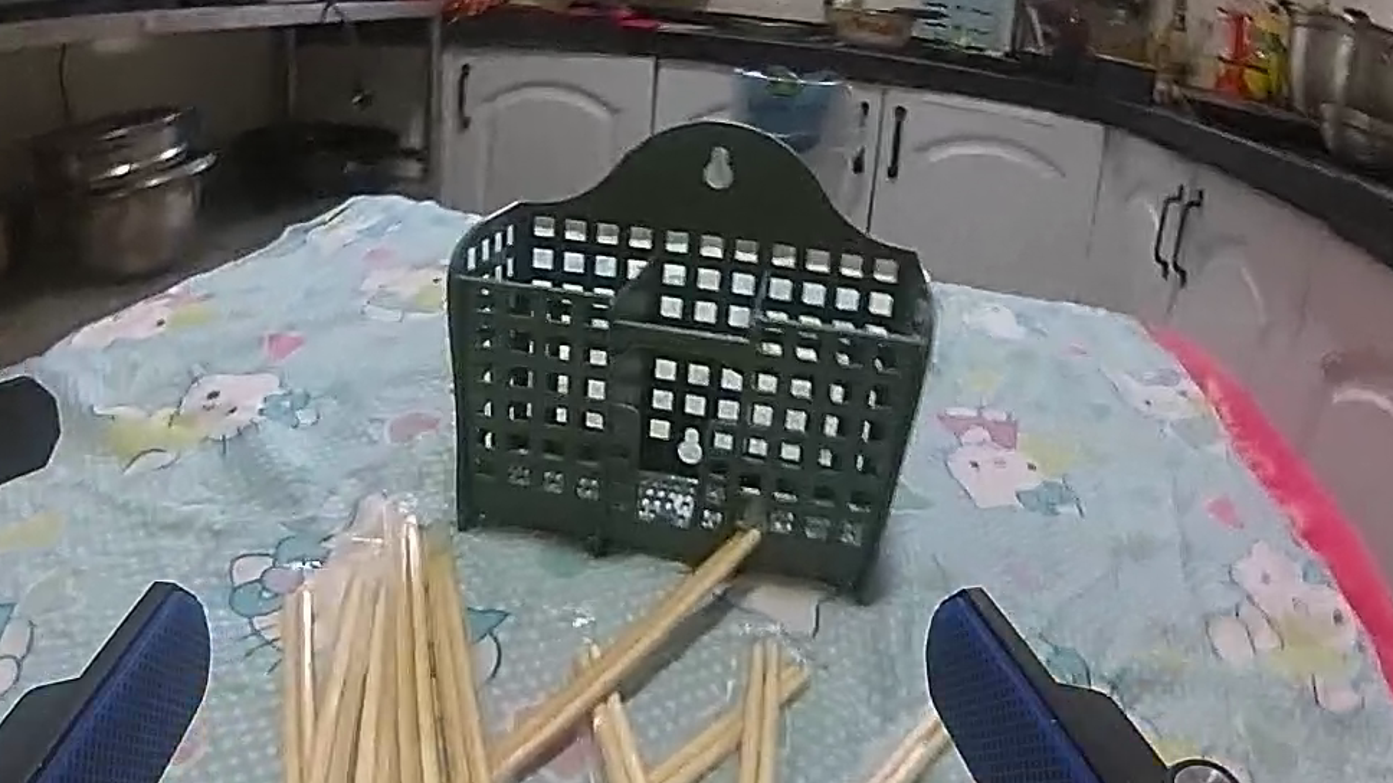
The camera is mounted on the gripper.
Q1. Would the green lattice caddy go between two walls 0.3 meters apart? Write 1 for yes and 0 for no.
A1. 1

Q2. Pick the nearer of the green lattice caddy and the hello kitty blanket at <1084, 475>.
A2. green lattice caddy

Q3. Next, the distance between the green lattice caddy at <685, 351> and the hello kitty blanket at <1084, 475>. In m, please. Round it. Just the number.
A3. 0.26

